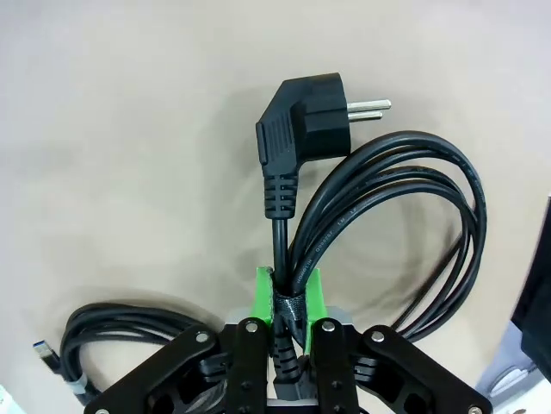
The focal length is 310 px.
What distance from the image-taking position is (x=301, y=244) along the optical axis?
0.433ft

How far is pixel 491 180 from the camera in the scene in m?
0.193

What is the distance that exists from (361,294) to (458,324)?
0.126 m

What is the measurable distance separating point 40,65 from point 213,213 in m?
0.135

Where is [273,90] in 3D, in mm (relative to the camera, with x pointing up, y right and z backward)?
(63, -2, -151)

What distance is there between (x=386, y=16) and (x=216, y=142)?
0.390ft

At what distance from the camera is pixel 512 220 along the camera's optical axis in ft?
0.693

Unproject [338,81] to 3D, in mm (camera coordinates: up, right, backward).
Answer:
(51, 23, -112)

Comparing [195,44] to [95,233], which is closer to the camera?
[195,44]

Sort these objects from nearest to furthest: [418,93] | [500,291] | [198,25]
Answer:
1. [198,25]
2. [418,93]
3. [500,291]

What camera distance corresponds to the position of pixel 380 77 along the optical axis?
0.156 meters

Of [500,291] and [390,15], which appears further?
[500,291]

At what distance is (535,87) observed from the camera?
0.557 feet

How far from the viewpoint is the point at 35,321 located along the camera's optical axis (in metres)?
0.180

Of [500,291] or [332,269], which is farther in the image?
[500,291]

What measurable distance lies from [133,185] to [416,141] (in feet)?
0.473

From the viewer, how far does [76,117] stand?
0.138 metres

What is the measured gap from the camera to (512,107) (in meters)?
0.174

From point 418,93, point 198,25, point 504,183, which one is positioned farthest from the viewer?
point 504,183

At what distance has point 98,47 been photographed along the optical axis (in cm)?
12.7

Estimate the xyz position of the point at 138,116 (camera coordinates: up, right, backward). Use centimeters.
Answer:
(5.0, -7.2, -14.5)

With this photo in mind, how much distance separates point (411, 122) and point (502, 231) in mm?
135

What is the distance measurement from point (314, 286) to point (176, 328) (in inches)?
4.20
